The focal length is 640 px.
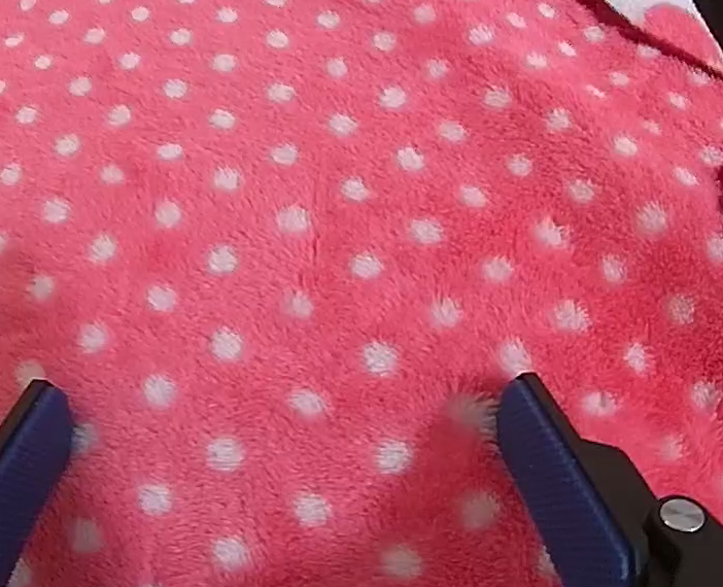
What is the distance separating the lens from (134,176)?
0.141m

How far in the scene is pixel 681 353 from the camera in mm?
127

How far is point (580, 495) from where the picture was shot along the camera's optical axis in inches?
3.44

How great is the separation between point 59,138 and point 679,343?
0.156 m

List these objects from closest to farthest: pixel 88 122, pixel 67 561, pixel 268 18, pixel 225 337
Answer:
1. pixel 67 561
2. pixel 225 337
3. pixel 88 122
4. pixel 268 18

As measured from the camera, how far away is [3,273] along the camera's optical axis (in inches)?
4.93

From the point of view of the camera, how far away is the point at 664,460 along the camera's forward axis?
0.117 meters

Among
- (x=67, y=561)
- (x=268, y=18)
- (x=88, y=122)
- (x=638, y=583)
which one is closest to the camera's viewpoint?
(x=638, y=583)

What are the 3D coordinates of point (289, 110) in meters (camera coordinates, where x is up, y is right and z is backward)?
(0.046, -0.018, -0.154)

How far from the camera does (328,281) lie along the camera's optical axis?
0.435ft

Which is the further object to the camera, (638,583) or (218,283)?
(218,283)

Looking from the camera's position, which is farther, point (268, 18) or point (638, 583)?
point (268, 18)

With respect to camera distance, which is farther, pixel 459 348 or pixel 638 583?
pixel 459 348

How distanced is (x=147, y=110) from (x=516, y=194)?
0.310 ft

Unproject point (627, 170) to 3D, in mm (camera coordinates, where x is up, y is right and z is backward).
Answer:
(28, 66, -145)

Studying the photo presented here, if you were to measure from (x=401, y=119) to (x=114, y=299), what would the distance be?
0.082 meters

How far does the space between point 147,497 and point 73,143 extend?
3.55 inches

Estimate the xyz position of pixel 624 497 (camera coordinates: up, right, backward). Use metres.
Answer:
(-0.031, 0.039, -0.084)

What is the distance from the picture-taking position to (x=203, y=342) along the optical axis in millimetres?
123

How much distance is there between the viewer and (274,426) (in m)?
0.117

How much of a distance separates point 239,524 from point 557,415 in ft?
0.191

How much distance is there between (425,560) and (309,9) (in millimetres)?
150

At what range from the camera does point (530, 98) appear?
0.156 meters
